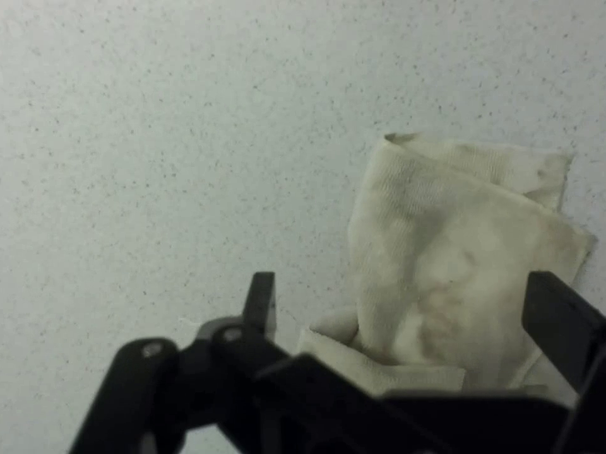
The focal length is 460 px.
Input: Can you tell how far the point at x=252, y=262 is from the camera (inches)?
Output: It's roughly 13.1in from the lens.
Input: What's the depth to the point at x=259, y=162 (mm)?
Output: The depth is 320mm.
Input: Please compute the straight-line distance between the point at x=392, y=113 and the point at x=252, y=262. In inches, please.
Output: Roughly 5.5in.
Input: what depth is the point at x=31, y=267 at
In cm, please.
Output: It's about 35.8cm away.
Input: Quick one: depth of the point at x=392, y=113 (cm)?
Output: Roughly 30.2cm.
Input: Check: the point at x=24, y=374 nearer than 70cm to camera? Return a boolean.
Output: true
